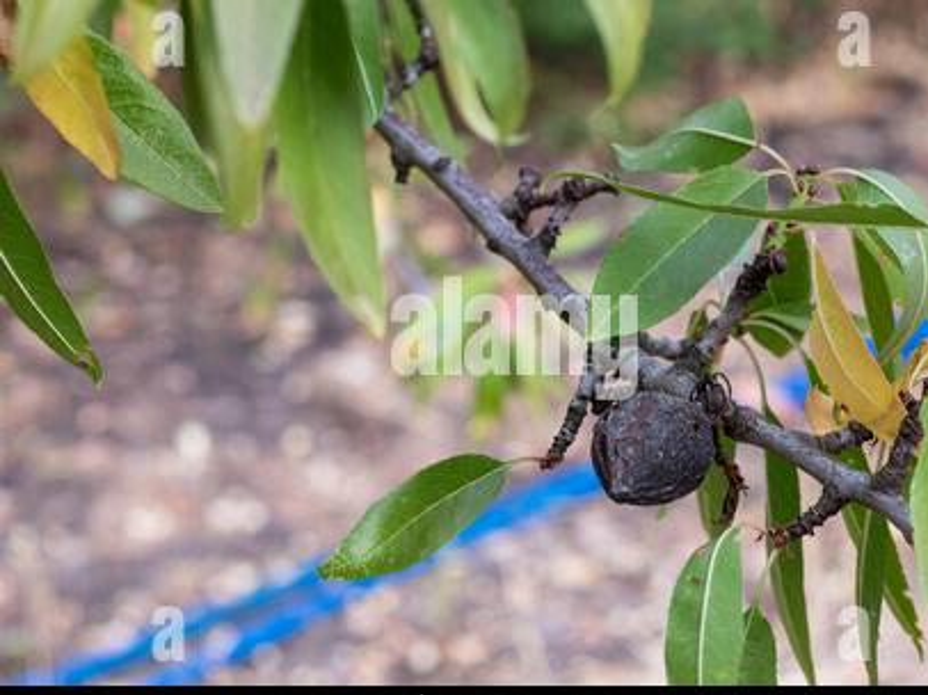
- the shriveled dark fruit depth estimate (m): 0.52
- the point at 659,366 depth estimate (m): 0.55
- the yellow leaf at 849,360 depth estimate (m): 0.51
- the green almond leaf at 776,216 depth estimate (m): 0.47
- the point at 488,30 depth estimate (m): 0.57
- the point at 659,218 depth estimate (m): 0.53
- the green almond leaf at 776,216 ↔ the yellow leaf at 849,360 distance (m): 0.06
